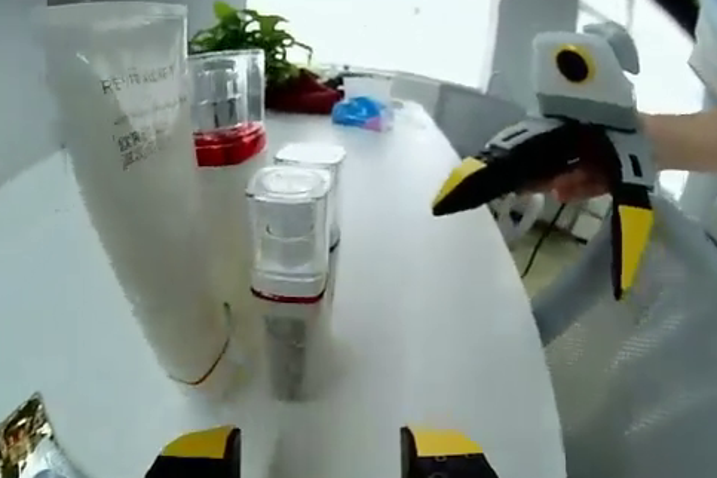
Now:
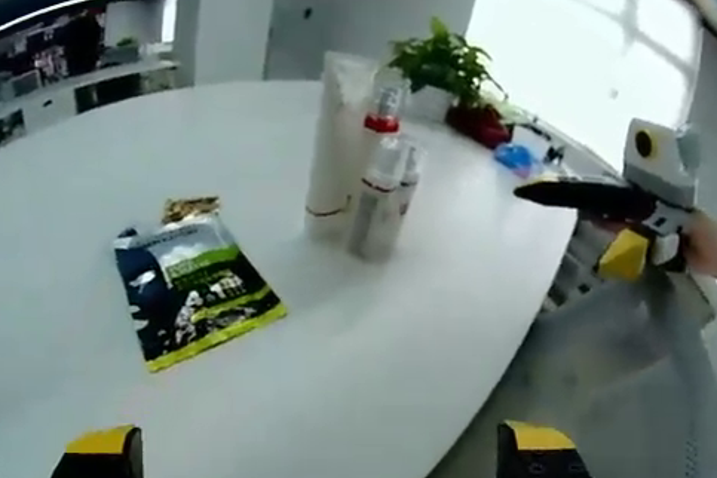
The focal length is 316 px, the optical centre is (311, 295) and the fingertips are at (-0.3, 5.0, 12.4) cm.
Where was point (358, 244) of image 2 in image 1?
[290, 389]
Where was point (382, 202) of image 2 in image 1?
[313, 321]
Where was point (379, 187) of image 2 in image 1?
[296, 298]
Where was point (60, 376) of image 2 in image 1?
out of view
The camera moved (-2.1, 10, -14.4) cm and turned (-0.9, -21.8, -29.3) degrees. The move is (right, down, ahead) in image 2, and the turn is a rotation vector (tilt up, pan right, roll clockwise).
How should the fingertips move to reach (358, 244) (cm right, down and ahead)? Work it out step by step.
In image 1: (290, 389)
Lens distortion: small
Without the rotation = (290, 389) rotated by (0.9, 21.8, 29.3) degrees = (364, 394)
Disparity in y = 394 - 244 = 150 px
Pixels from centre = 394 - 295 = 99 px
Depth = (focal length * move down - pixels from centre * move ahead) / disparity = (316 * 10 - 99 * (-14.4)) / 150 = (3160 - (-1425.6)) / 150 = 4585.6 / 150 = 30.6 cm
Right of the camera ≈ 4.7 cm
Down from the camera ≈ -5.1 cm
From the fingertips = (right, down, depth) - fingertips = (4.7, -5.1, 30.6) - (-0.3, 5.0, 12.4) = (5.0, -10.1, 18.2) cm
Between the fingers? no
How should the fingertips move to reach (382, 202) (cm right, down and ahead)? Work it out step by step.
In image 1: (313, 321)
Lens distortion: small
Without the rotation = (313, 321) rotated by (0.9, 21.8, 29.3) degrees = (421, 347)
Disparity in y = 347 - 202 = 145 px
Pixels from centre = 347 - 295 = 52 px
Depth = (focal length * move down - pixels from centre * move ahead) / disparity = (316 * 10 - 52 * (-14.4)) / 145 = (3160 - (-748.8)) / 145 = 3908.8 / 145 = 27.0 cm
Right of the camera ≈ 6.4 cm
Down from the camera ≈ -8.4 cm
From the fingertips = (right, down, depth) - fingertips = (6.4, -8.4, 27.0) - (-0.3, 5.0, 12.4) = (6.7, -13.4, 14.6) cm
Between the fingers? no
